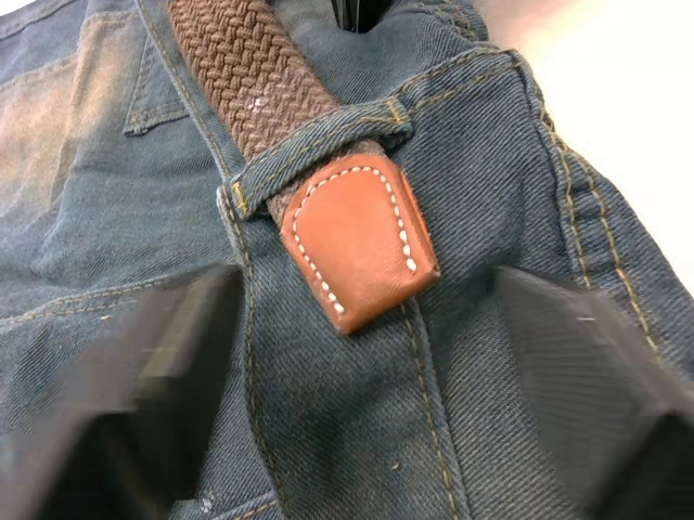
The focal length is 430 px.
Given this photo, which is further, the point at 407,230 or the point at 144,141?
the point at 144,141

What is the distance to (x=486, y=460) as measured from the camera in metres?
0.09

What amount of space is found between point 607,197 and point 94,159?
18.0cm

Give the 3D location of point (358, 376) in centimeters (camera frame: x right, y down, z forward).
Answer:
(0.3, 2.6, 9.4)

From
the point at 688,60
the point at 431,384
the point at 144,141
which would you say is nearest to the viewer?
the point at 431,384

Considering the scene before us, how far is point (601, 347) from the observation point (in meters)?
0.06

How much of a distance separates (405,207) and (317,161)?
25mm

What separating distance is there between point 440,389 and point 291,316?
0.128 ft

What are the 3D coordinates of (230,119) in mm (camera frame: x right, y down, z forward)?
(-34, -42, 128)

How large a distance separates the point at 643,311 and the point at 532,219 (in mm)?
30

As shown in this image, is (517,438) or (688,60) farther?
(688,60)

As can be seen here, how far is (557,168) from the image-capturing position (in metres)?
0.10

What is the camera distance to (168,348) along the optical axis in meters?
0.06

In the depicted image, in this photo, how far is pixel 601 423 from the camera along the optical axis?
0.204ft

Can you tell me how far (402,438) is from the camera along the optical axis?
3.56 inches

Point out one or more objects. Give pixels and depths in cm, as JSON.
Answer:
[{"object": "faded blue denim shorts", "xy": [358, 432], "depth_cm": 9.2}]

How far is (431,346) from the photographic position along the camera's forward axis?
3.66 inches

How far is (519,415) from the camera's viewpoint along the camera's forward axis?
0.09 m
